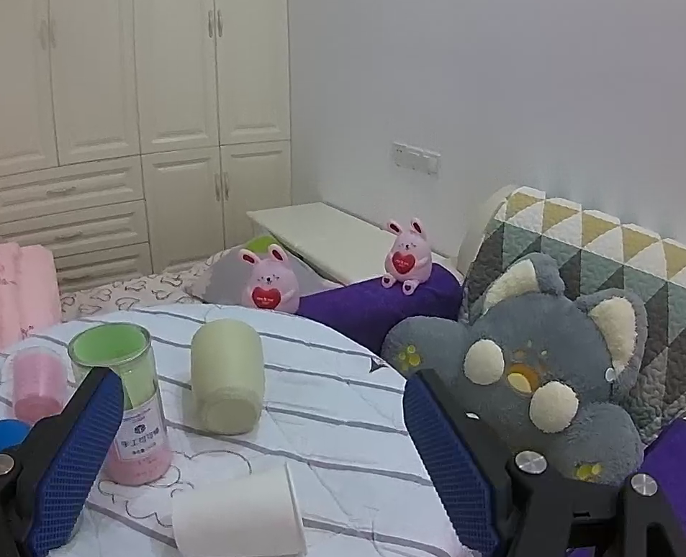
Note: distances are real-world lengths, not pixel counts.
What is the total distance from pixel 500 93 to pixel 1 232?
2.09 meters

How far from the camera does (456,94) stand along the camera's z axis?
129.3cm

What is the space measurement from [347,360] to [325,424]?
0.11 metres

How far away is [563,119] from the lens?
100.4 centimetres

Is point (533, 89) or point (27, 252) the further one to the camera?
point (27, 252)

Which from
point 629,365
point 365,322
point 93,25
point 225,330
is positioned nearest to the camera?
point 225,330

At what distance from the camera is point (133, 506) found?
299mm

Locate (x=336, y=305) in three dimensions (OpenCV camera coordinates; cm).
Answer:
(-1.3, 5.7, 94.5)

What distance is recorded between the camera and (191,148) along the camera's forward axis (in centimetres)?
198.9

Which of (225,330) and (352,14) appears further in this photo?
(352,14)

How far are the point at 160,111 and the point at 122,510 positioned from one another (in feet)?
6.37

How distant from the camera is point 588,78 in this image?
908 millimetres

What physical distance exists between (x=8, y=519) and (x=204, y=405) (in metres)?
0.34

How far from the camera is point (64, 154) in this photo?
1.65 metres

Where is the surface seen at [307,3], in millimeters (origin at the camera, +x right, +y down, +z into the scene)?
(-120, -1292, 1810)

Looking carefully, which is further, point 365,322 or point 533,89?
point 533,89

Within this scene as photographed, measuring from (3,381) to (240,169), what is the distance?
1.90m

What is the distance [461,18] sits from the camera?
117.3cm

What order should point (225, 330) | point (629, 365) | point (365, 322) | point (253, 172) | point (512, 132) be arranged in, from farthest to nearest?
1. point (253, 172)
2. point (512, 132)
3. point (365, 322)
4. point (629, 365)
5. point (225, 330)

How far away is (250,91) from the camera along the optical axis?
6.700 ft

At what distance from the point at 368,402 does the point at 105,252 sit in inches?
74.12

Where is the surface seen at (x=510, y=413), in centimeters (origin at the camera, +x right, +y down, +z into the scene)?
(32.5, 25.3, 77.8)

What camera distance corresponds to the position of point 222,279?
1.44 m
